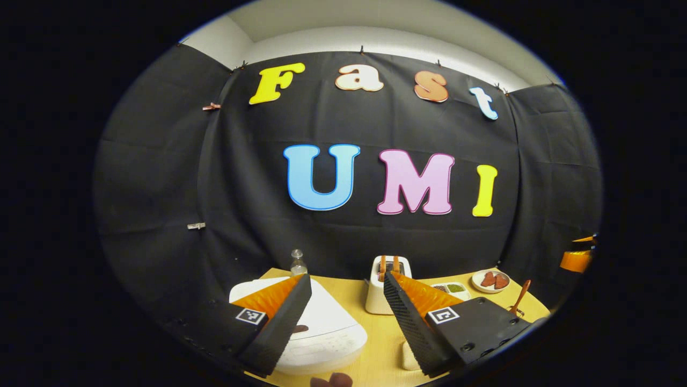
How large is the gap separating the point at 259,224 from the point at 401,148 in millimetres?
752

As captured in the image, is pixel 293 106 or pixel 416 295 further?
pixel 293 106

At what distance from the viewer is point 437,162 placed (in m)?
0.67

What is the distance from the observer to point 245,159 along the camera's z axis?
0.71 m

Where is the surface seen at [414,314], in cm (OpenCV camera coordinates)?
(4.1, 7.8, 7.2)

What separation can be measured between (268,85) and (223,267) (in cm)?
118.6

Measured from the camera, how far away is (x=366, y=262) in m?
0.74

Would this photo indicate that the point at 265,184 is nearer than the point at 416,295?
No

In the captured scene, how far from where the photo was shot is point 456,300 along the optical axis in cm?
7.4

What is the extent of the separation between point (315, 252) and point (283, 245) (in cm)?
15.8

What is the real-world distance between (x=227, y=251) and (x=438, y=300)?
100.2 cm

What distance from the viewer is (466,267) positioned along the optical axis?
27.67 inches

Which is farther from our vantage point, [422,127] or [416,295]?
[422,127]

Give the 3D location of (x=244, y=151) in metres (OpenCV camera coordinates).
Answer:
(-0.485, -0.252, 0.712)

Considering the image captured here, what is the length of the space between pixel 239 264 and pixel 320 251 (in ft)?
1.64

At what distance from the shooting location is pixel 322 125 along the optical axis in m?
0.70

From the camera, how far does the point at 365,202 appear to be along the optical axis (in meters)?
0.72

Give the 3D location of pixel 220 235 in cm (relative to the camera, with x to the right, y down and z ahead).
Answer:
(-66.9, 23.9, 73.4)

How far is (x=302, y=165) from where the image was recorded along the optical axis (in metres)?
0.72

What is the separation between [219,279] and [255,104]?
1.14 m

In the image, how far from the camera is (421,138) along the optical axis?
67.6cm
